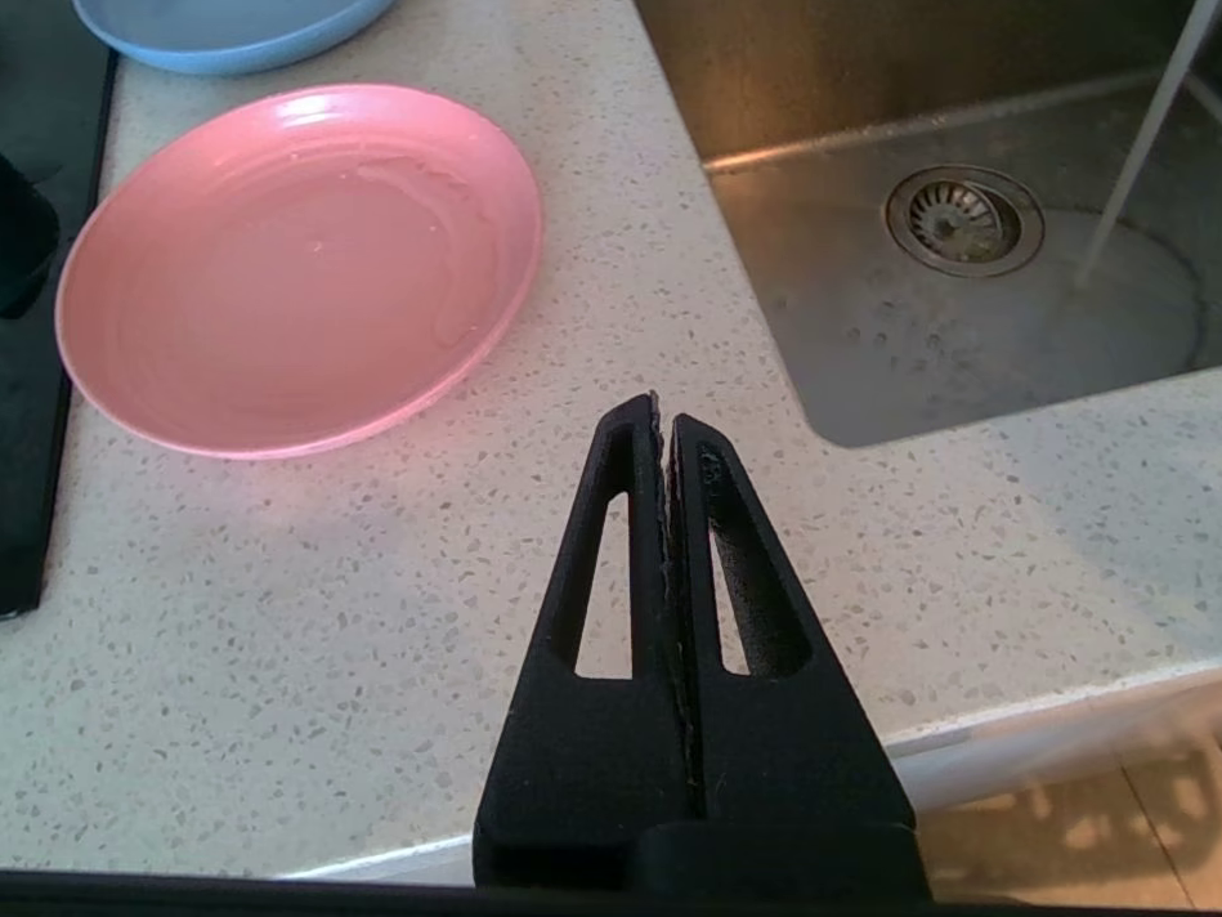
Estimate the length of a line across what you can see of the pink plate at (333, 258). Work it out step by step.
True span ≈ 19.8 cm
Edges: (73, 381), (528, 166)
Span in the image = √((528 − 73)² + (381 − 166)²) = 503 px
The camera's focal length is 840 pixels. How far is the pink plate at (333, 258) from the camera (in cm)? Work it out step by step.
Distance from the camera = focal length × true span / span in the image = 840 × 19.8 / 503 = 33.1 cm
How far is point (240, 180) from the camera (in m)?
0.387
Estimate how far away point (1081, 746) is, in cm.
30.5
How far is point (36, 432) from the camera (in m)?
0.337
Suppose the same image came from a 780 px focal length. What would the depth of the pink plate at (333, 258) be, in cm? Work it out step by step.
Distance from the camera = focal length × true span / span in the image = 780 × 19.8 / 503 = 30.7 cm
